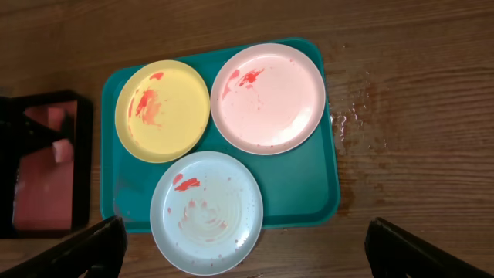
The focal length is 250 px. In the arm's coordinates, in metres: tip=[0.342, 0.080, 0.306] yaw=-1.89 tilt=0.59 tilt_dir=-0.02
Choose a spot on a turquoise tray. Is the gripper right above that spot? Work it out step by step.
Turquoise tray: pixel (296, 174)
Where the gripper would land: (283, 186)
Offset right in the picture ≈ 0.020 m
Offset up in the picture ≈ 0.018 m
Picture right, in the arm's axes = (cos(yaw), sin(yaw)) = (cos(-1.89), sin(-1.89)) = (-0.314, -0.949)
Picture up, in the arm's axes = (-sin(yaw), cos(yaw)) = (0.949, -0.314)
Move = offset right × picture right + offset up × picture up = 0.020 × (-0.314, -0.949) + 0.018 × (0.949, -0.314) = (0.011, -0.025) m
Target = tip + move = (0.342, 0.080) + (0.011, -0.025) = (0.353, 0.055) m
Length of the move = √(0.011² + (-0.025)²) = 0.027 m
Lined up (within 0.02 m)? 0.027 ≥ 0.02, so no
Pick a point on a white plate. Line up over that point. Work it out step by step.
White plate: pixel (206, 208)
Where the gripper would land: (283, 186)
Offset right in the picture ≈ -0.124 m
Offset up in the picture ≈ -0.037 m
Picture right, in the arm's axes = (cos(yaw), sin(yaw)) = (cos(-1.89), sin(-1.89)) = (-0.314, -0.949)
Picture up, in the arm's axes = (-sin(yaw), cos(yaw)) = (0.949, -0.314)
Move = offset right × picture right + offset up × picture up = -0.124 × (-0.314, -0.949) + (-0.037) × (0.949, -0.314) = (0.004, 0.129) m
Target = tip + move = (0.342, 0.080) + (0.004, 0.129) = (0.346, 0.209) m
Length of the move = √(0.004² + 0.129²) = 0.129 m
Lined up already (within 0.02 m)? 0.129 ≥ 0.02, so no
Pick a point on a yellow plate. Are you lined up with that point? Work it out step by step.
Yellow plate: pixel (162, 111)
Where the gripper would land: (283, 186)
Offset right in the picture ≈ -0.218 m
Offset up in the picture ≈ 0.130 m
Picture right, in the arm's axes = (cos(yaw), sin(yaw)) = (cos(-1.89), sin(-1.89)) = (-0.314, -0.949)
Picture up, in the arm's axes = (-sin(yaw), cos(yaw)) = (0.949, -0.314)
Move = offset right × picture right + offset up × picture up = -0.218 × (-0.314, -0.949) + 0.130 × (0.949, -0.314) = (0.192, 0.166) m
Target = tip + move = (0.342, 0.080) + (0.192, 0.166) = (0.534, 0.246) m
Length of the move = √(0.192² + 0.166²) = 0.254 m
Lined up (within 0.02 m)? 0.254 ≥ 0.02, so no
